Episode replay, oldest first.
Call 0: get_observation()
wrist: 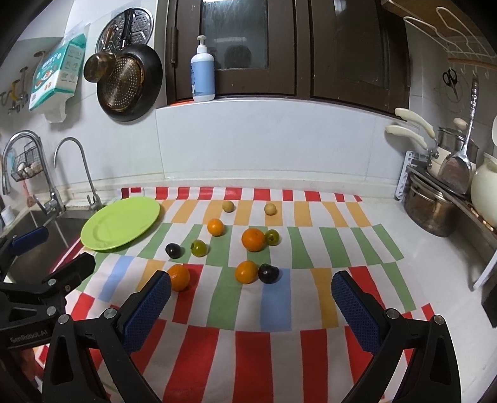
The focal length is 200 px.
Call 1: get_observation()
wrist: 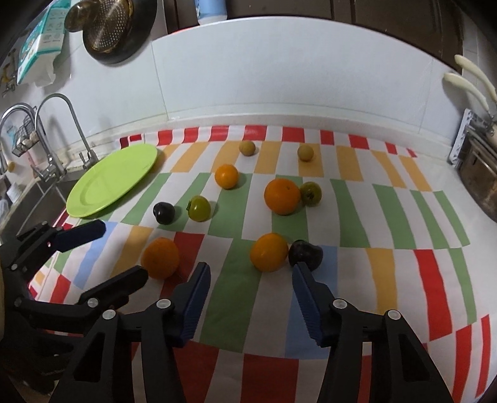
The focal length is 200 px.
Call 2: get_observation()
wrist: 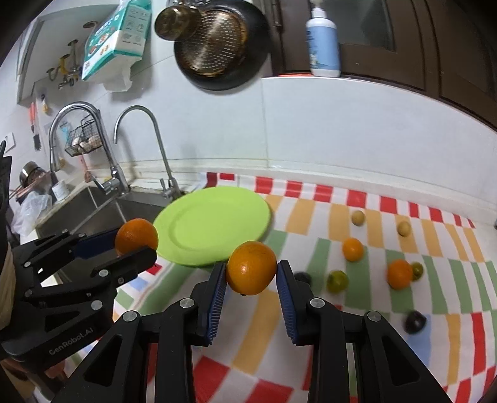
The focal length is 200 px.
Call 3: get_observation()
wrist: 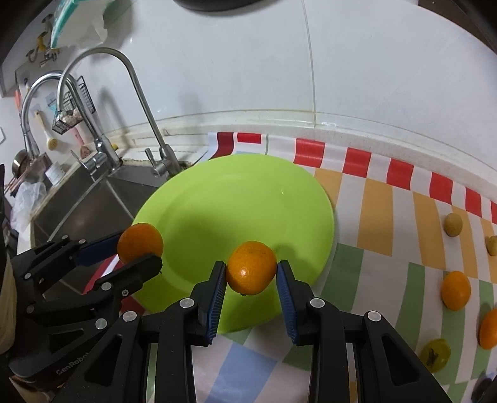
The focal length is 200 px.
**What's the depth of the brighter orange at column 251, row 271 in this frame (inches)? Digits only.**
4.2

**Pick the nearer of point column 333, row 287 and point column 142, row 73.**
point column 333, row 287

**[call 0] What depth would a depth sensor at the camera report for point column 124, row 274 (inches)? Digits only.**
10.6

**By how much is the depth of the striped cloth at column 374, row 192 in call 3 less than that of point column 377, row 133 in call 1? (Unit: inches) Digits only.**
5.0

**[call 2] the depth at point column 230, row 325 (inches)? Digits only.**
7.5

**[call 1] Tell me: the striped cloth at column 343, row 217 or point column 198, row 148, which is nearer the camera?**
striped cloth at column 343, row 217

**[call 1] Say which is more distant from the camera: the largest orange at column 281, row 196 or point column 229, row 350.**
largest orange at column 281, row 196

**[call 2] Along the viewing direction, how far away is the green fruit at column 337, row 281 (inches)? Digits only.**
7.9

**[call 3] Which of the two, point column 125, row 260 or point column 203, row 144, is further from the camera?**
point column 203, row 144

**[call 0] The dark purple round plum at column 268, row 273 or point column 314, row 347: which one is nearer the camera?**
point column 314, row 347

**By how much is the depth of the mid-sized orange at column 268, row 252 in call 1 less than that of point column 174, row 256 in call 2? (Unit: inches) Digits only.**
4.5

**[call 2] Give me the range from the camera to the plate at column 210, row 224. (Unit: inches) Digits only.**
13.8

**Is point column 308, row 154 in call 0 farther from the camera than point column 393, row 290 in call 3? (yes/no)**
Yes

